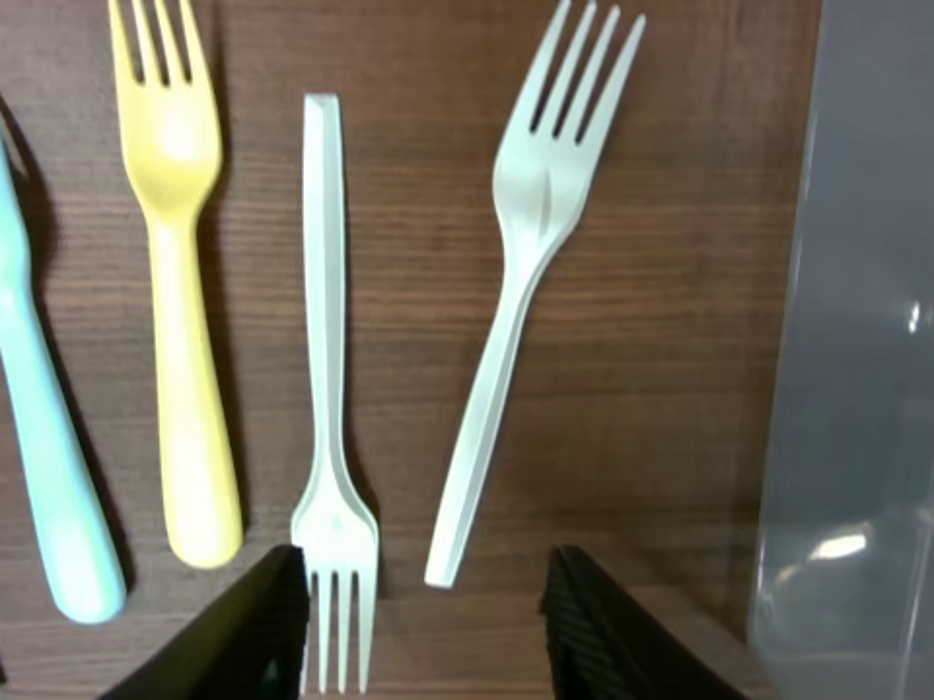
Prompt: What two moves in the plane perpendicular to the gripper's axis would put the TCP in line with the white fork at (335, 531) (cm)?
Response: left by 2.9, then down by 6.2

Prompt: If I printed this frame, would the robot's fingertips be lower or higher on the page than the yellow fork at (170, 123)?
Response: lower

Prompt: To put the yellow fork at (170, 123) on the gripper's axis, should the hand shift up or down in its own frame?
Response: up

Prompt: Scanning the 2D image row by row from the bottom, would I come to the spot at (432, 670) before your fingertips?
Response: yes

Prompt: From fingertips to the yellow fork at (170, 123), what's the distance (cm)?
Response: 13.4

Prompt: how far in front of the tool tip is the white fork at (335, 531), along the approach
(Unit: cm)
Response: 7.8

